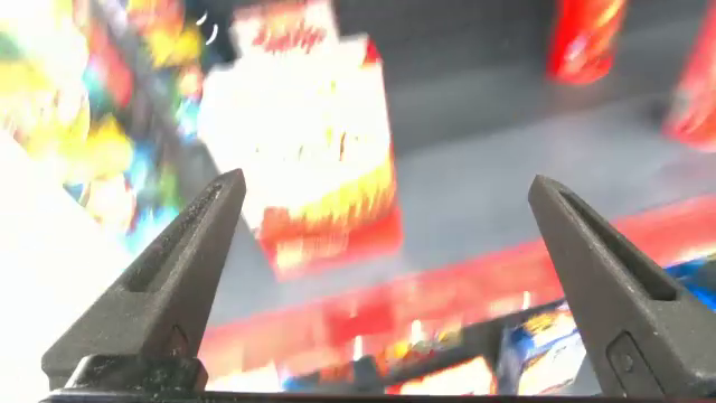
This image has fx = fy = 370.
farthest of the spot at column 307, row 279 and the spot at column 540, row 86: the spot at column 540, row 86
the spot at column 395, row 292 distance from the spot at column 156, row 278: 187 mm
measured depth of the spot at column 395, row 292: 248 mm
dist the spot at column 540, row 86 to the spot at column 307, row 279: 346 mm
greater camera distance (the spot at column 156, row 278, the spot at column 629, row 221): the spot at column 629, row 221
